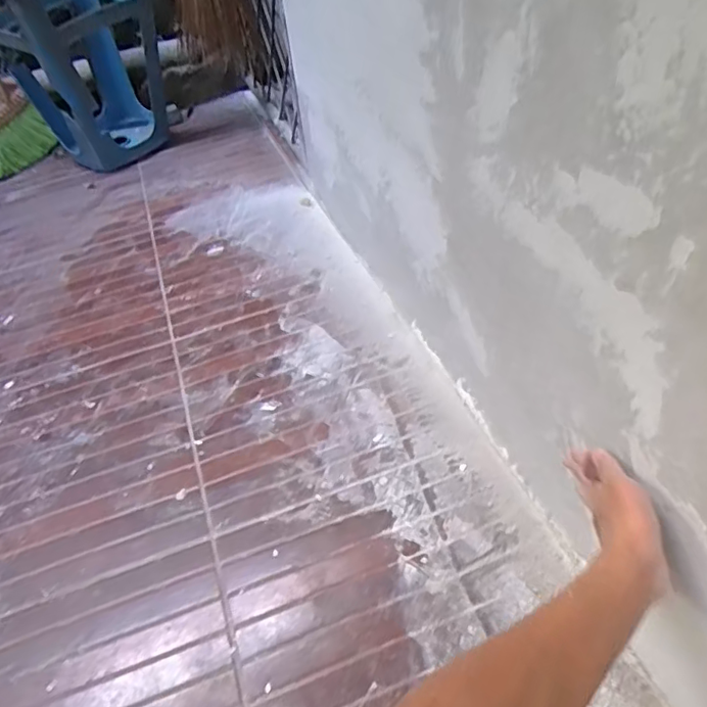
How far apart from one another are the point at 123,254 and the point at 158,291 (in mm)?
162

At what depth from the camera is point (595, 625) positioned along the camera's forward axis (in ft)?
1.283

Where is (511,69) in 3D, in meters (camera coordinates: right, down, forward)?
(0.134, -0.241, 0.498)

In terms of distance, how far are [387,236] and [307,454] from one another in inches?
14.01

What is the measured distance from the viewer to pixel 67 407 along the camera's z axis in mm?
925

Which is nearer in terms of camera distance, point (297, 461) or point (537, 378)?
point (537, 378)

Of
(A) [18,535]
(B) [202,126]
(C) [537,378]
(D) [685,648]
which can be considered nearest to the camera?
(D) [685,648]

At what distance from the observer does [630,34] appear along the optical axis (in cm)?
37.1

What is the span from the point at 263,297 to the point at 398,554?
0.536 m

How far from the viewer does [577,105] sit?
0.438 m

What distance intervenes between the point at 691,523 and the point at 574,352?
0.164 m

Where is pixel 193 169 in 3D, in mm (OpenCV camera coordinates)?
(-391, -451, 1410)

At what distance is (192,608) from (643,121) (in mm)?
669

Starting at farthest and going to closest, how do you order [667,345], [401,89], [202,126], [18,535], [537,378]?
[202,126]
[18,535]
[401,89]
[537,378]
[667,345]

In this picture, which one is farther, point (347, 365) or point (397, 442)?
point (347, 365)

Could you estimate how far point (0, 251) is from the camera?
48.66 inches

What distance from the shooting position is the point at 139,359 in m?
0.983

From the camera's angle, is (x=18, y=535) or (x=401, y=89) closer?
(x=401, y=89)

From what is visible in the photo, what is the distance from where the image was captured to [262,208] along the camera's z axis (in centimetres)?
125.9

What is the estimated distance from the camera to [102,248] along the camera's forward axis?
1217mm

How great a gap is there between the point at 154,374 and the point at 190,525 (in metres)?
0.294

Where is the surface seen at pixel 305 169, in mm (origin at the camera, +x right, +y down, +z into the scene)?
(-105, -406, 1277)

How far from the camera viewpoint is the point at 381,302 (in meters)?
1.010
